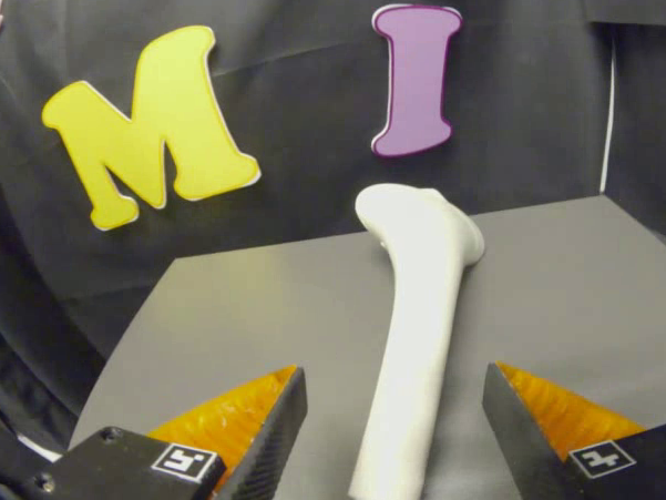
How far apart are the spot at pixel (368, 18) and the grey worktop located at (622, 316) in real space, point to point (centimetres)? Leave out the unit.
55.2
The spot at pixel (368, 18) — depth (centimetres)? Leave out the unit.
43.5
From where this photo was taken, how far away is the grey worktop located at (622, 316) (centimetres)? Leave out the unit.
18.6
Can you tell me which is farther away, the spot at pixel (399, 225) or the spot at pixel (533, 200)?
spot at pixel (533, 200)
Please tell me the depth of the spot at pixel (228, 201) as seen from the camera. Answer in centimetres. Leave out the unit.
60.1
